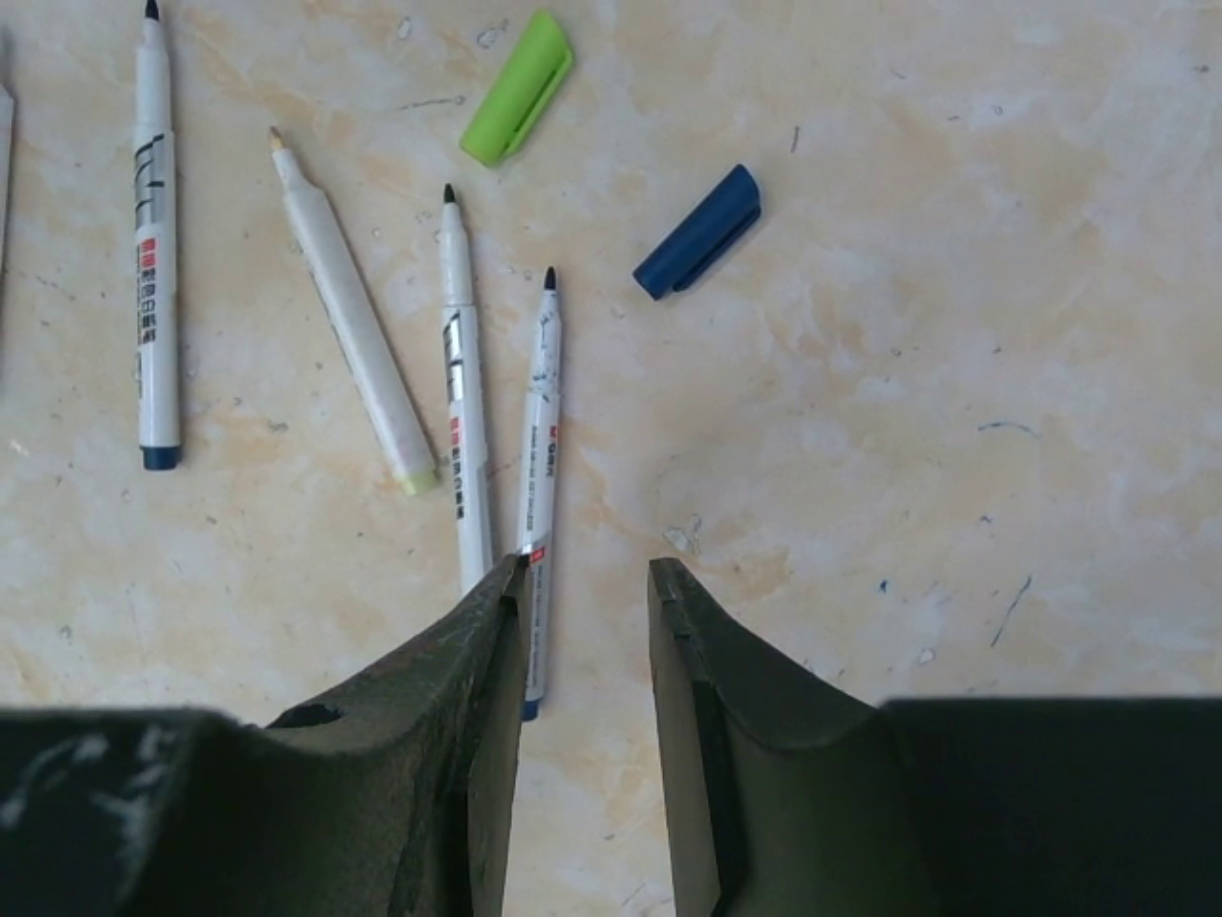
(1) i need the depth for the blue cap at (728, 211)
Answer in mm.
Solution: Looks like 204 millimeters.
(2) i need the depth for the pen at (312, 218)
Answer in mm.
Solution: Looks like 212 millimeters.
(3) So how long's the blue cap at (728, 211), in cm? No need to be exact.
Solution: around 4 centimeters
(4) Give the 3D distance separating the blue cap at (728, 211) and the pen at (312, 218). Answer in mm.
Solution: Estimated: 118 millimeters.
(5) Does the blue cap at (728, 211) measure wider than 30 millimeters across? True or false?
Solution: False
